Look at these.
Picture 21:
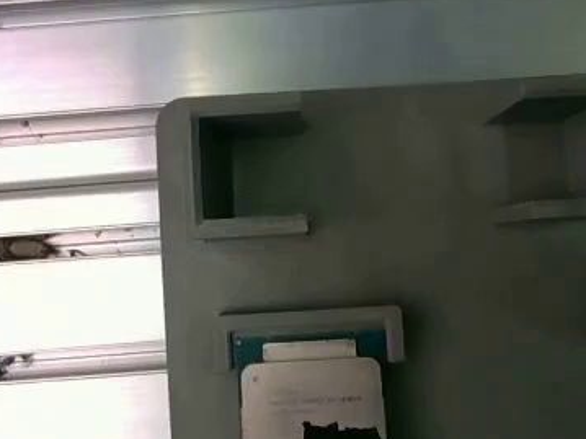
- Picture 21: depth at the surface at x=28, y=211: 0.220m
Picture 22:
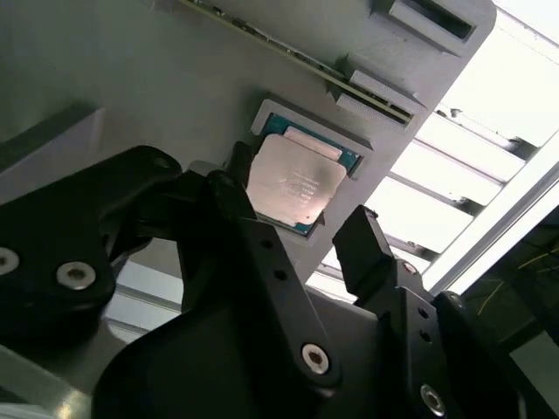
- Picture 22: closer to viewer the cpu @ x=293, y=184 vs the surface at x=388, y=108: the surface at x=388, y=108
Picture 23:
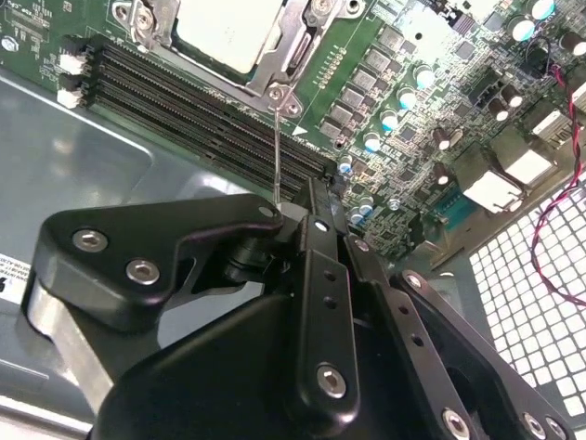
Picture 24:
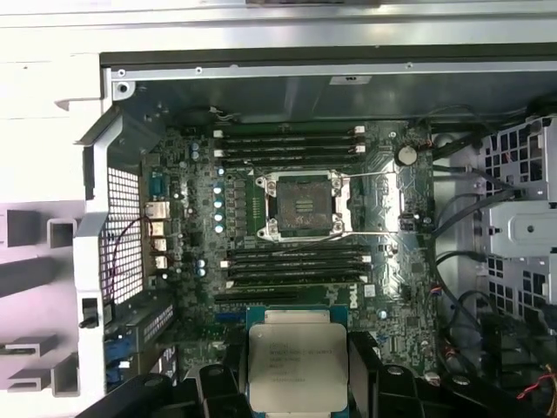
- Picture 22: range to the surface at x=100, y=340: 0.061m
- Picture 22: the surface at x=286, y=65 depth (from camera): 0.154m
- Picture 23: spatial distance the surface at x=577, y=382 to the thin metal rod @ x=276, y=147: 0.167m
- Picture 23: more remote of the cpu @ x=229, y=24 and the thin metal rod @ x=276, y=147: the thin metal rod
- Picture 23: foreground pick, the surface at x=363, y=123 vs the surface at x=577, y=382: the surface at x=577, y=382
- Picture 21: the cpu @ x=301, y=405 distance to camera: 0.196m
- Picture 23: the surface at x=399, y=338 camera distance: 0.081m
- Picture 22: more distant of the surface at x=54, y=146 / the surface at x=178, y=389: the surface at x=54, y=146
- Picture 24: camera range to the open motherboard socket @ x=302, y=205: 0.372m
